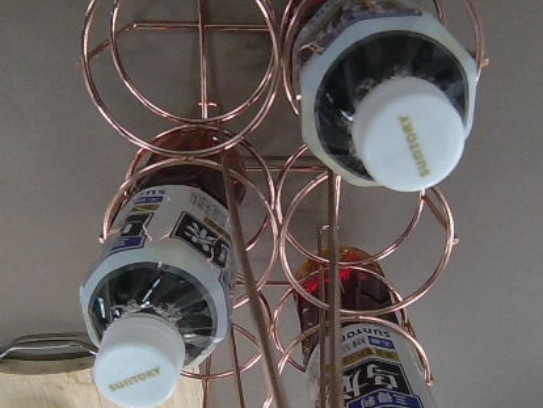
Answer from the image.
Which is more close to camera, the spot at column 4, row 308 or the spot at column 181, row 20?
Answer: spot at column 181, row 20
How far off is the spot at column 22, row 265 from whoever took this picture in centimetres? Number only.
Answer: 44.2
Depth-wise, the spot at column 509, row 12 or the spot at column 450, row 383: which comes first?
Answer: spot at column 509, row 12
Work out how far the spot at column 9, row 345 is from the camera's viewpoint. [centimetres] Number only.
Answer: 47.3
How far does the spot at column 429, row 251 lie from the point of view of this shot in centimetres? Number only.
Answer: 44.4
